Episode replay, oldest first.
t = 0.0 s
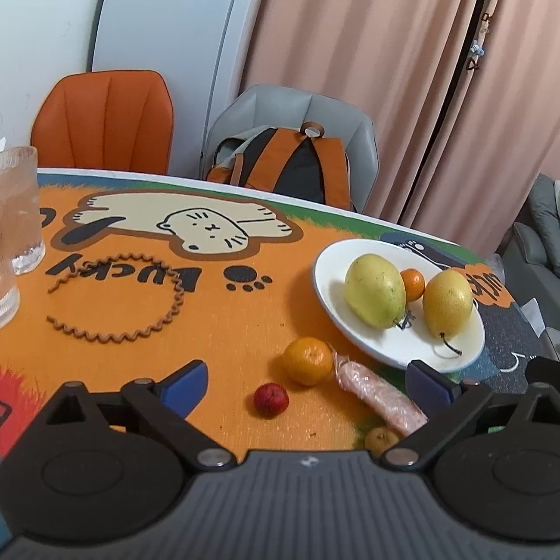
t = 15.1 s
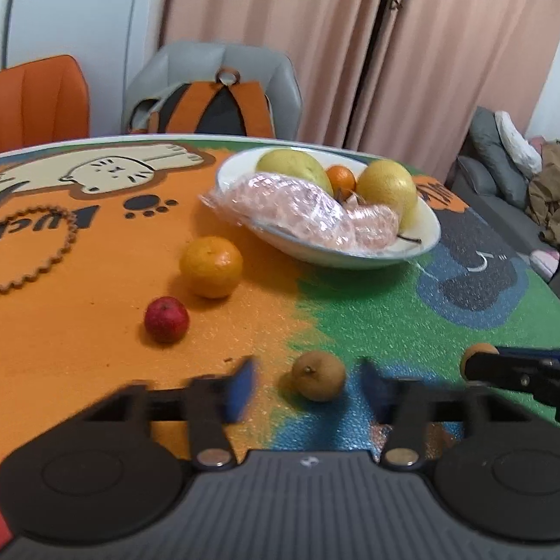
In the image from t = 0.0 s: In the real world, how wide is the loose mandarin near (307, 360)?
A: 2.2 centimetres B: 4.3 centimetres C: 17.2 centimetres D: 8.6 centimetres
B
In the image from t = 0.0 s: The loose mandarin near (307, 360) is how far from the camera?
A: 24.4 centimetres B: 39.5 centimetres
A
